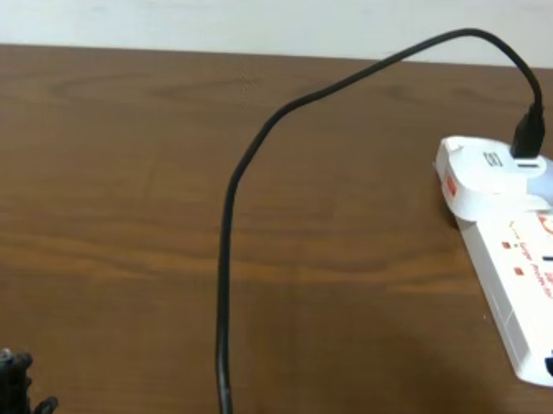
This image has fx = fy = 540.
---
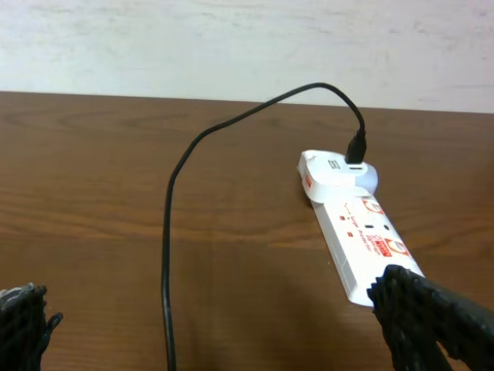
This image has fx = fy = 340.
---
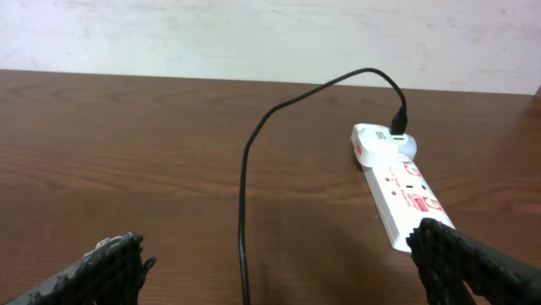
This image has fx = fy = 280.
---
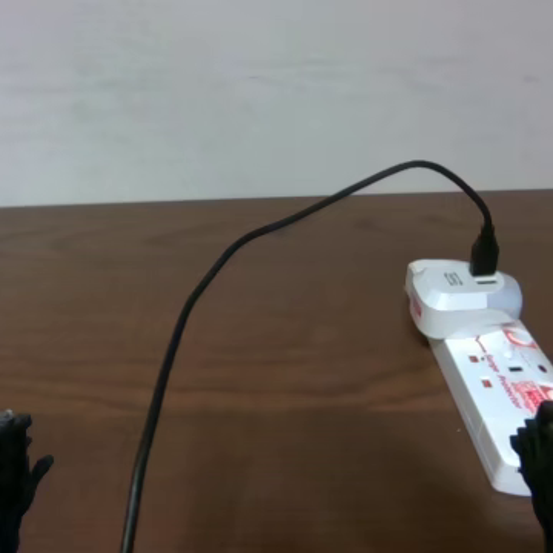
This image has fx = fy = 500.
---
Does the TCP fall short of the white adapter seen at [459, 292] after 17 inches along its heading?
No
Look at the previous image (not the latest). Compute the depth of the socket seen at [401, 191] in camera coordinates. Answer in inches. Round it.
11 inches.
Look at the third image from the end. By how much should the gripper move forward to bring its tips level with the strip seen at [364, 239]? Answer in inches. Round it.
7 inches from the fingertips.
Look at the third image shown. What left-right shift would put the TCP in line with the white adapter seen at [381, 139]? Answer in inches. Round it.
Close to 5 inches right.
